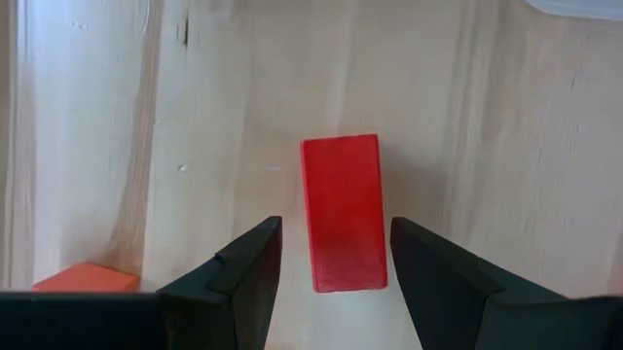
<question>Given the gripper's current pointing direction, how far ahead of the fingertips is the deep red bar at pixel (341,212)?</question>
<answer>0.011 m.</answer>
